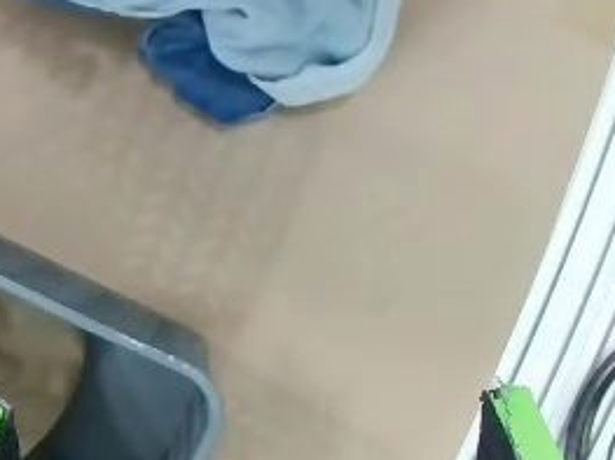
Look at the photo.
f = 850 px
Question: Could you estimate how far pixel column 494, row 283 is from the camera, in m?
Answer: 0.481 m

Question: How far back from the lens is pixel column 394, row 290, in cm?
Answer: 47.7 cm

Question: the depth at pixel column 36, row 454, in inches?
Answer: 18.4 in

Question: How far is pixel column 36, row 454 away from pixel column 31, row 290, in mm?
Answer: 171 mm

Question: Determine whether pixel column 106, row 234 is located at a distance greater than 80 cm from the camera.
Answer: No

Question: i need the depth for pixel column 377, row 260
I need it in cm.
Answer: 47.5 cm

